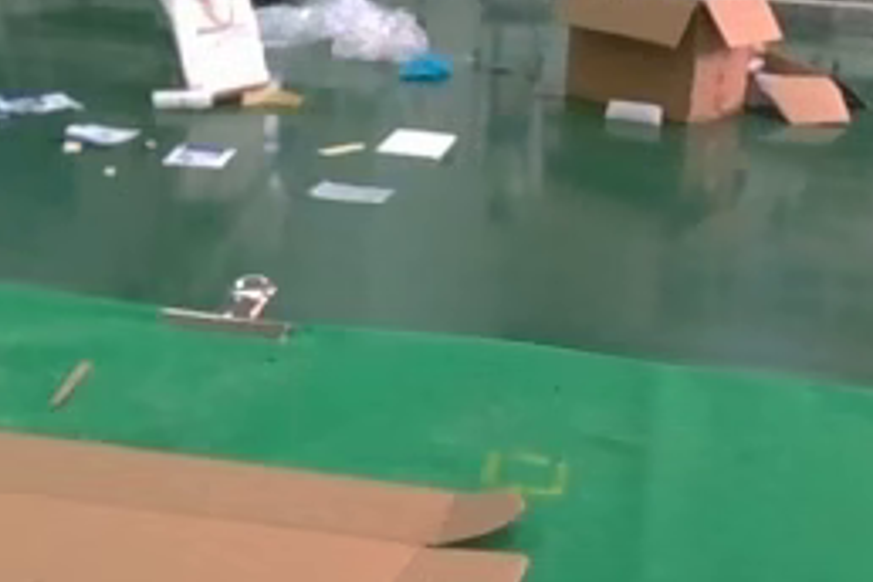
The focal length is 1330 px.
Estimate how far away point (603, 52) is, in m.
4.231
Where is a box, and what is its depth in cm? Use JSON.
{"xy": [644, 45], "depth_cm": 414.6}
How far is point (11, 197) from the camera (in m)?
3.088
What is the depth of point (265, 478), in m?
0.597
